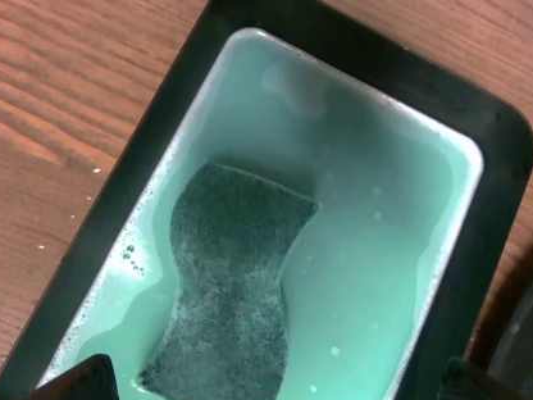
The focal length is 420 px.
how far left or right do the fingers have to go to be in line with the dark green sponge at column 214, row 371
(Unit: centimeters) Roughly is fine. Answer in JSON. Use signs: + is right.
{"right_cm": -3}
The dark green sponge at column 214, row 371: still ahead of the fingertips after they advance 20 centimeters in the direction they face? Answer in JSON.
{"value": false}
